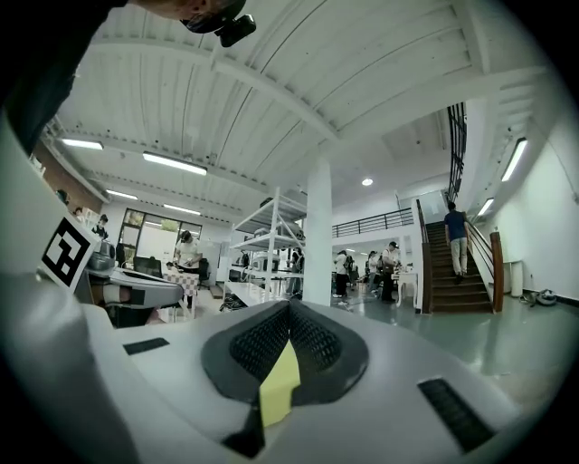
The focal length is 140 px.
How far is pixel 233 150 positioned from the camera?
2.001 m

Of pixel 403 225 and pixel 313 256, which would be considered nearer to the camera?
pixel 313 256

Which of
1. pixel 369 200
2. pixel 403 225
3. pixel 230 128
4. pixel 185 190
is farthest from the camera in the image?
pixel 369 200

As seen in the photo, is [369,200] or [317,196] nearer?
[317,196]

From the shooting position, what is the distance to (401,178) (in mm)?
5097

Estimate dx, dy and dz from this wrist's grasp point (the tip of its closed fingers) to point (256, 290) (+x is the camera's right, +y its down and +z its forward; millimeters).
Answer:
(-597, 992, 2219)

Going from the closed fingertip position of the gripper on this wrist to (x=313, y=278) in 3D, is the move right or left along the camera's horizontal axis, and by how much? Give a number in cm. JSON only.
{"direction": "right", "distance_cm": 25.7}

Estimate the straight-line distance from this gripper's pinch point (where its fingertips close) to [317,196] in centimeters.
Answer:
164.9

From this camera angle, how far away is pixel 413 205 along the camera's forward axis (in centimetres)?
248.6

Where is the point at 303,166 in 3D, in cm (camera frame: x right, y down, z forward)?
(23.2, -113.2, 219.8)

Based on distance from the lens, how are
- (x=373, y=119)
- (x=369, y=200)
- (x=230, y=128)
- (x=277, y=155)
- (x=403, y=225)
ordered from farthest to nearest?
(x=369, y=200) > (x=403, y=225) > (x=277, y=155) > (x=230, y=128) > (x=373, y=119)

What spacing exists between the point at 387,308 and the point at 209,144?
4456 mm

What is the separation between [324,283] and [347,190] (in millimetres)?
6913

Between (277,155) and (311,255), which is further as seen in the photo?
(277,155)

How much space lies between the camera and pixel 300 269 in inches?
152.10

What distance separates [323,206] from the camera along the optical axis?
63.38 inches

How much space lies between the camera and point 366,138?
133.3cm

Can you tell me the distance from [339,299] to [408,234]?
433.6 cm

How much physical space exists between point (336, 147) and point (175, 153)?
9.157 ft

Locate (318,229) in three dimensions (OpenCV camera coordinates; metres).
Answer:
(0.324, -0.031, 1.509)

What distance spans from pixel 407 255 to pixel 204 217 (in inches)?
329.85

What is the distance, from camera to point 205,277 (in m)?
4.597

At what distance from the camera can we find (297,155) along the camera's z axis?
6.842 ft

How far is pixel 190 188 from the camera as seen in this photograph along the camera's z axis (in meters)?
3.146

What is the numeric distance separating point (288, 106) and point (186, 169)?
1876 millimetres

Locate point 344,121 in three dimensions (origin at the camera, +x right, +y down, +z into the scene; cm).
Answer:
(68.7, -140.0, 138.8)

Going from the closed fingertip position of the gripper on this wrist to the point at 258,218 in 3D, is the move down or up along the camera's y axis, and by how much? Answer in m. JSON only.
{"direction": "up", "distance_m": 0.276}
